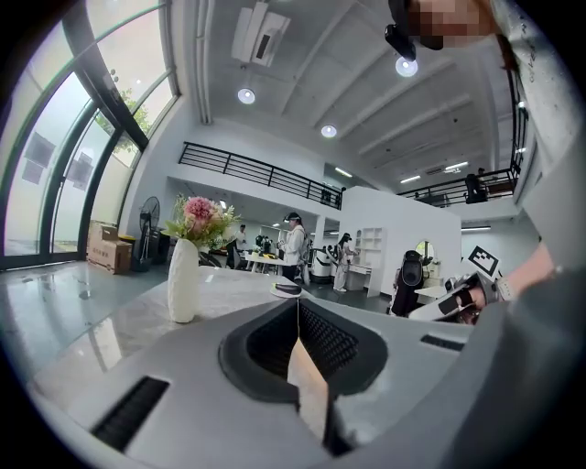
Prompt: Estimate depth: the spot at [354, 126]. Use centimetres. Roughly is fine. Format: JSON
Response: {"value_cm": 430}

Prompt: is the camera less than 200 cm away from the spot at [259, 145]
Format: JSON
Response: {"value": false}

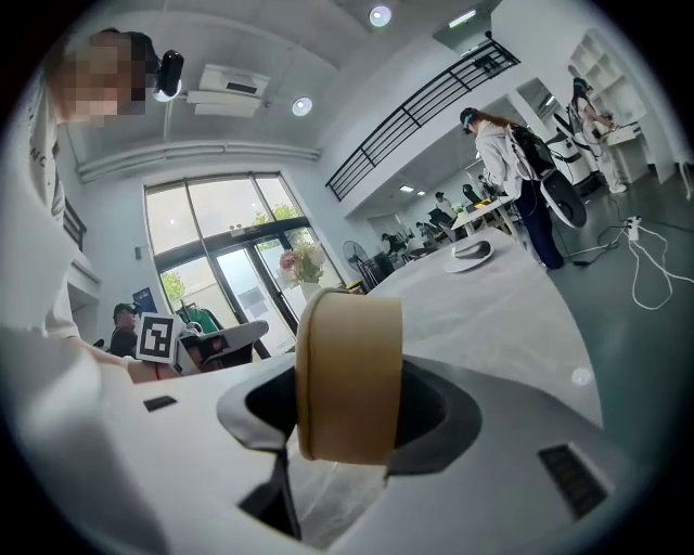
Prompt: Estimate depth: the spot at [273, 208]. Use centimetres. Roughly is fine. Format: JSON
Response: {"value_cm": 354}

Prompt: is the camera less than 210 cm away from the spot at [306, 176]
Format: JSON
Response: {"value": false}

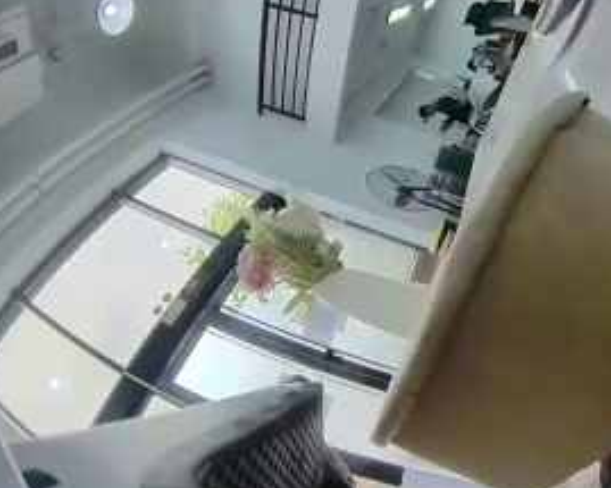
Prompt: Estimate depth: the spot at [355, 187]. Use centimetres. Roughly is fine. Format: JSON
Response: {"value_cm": 400}

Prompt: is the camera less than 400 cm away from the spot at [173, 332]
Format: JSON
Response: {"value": true}

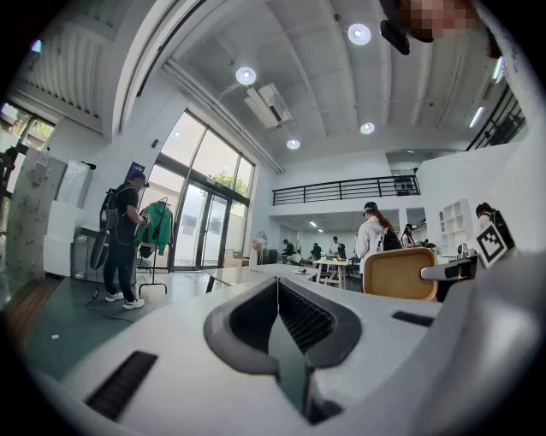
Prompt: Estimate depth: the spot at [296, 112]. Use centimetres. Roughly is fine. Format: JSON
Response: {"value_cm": 393}

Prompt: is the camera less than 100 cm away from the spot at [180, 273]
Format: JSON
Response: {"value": false}

